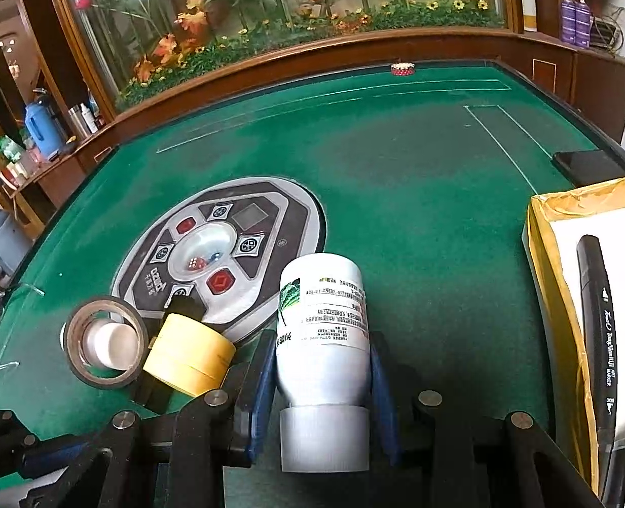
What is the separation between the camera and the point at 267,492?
107mm

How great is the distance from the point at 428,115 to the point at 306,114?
0.503 feet

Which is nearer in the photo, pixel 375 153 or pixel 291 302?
pixel 291 302

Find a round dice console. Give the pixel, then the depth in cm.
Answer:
(218, 249), 22.5 cm

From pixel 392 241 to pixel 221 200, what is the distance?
6.39 inches

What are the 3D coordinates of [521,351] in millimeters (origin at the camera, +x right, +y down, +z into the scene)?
(100, 46, 120)

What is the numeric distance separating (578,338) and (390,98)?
0.362 m

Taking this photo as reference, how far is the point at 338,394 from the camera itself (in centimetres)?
8.7

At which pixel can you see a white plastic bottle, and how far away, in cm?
[322,330], 9.6 cm

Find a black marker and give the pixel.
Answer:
(598,320)

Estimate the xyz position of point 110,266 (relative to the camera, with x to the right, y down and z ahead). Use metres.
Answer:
(-0.194, 0.011, 0.256)

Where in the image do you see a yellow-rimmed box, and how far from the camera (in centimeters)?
(540, 259), 12.0 centimeters

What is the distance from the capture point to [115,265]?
254 millimetres

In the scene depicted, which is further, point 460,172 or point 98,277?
point 98,277

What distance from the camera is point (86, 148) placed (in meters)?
1.125

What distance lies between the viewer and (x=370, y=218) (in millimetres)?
209

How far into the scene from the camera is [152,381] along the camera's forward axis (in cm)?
14.4

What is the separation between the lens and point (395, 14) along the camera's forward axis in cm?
87.9

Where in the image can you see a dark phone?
[583,165]

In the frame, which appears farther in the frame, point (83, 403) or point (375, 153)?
point (375, 153)

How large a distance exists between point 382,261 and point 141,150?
1.668 ft

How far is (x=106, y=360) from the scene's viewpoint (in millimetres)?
145
